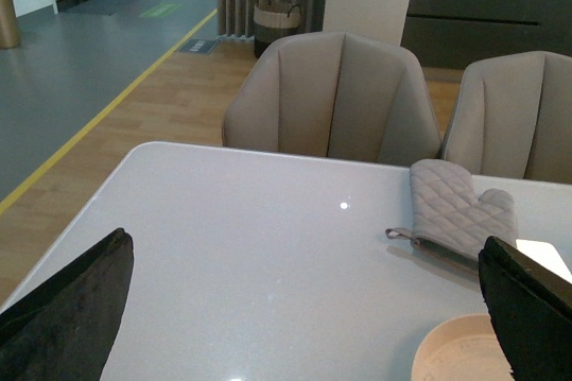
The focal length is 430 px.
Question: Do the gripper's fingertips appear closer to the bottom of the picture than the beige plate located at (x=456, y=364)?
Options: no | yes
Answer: no

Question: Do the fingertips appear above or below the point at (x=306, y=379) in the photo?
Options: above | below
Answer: above

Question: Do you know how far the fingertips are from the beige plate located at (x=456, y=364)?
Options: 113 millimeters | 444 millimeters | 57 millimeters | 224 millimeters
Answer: 444 millimeters

